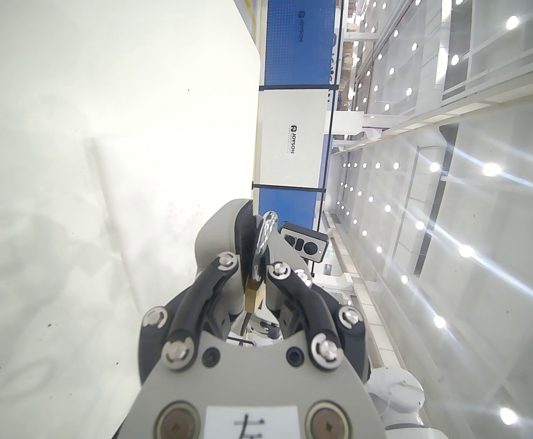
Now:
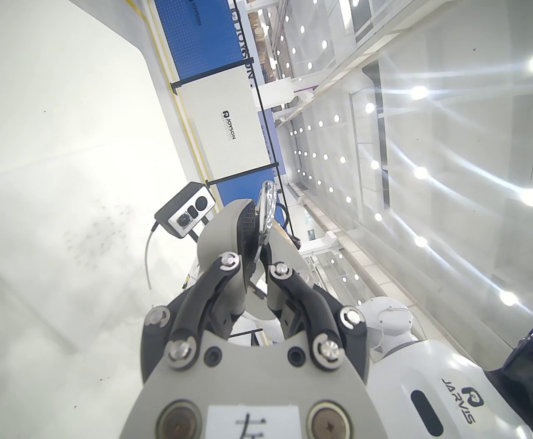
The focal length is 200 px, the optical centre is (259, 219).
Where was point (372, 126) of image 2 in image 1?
[431, 186]
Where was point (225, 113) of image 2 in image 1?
[294, 127]
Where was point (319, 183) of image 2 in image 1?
[354, 222]
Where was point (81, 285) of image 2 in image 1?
[161, 255]
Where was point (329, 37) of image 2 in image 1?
[416, 86]
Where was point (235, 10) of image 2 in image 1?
[337, 36]
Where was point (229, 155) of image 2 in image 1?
[281, 166]
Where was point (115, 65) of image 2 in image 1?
[241, 64]
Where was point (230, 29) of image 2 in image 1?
[327, 53]
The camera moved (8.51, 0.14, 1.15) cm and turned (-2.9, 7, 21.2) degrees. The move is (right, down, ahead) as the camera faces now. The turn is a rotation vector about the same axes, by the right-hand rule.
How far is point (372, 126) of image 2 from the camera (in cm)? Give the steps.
In image 1: (431, 186)
Lens distortion: too large to triangulate
Depth by eye ≈ 633.5 cm
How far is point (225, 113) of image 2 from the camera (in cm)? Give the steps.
In image 1: (294, 127)
Lens distortion: small
Without the rotation = (294, 127) rotated by (2.9, -7, -21.2) degrees = (232, 113)
Shift in x = 232 - 225 = 7 px, too small to triangulate
Depth by eye ≈ 275.1 cm
